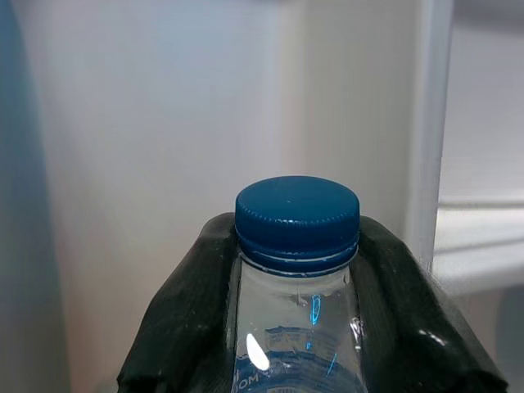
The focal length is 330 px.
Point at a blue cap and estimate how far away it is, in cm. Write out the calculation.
Position in the image: (297, 223)
Opposite edges: (236, 224), (359, 224)
Span in pixels = 359 − 236 = 123 px
Physical span ≈ 2.7 cm
Distance = focal length × physical span ÷ span in pixels = 330 × 2.7 ÷ 123 = 7.2 cm
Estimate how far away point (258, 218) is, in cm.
7.0
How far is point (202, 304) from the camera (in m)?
0.06
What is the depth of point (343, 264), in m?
0.07
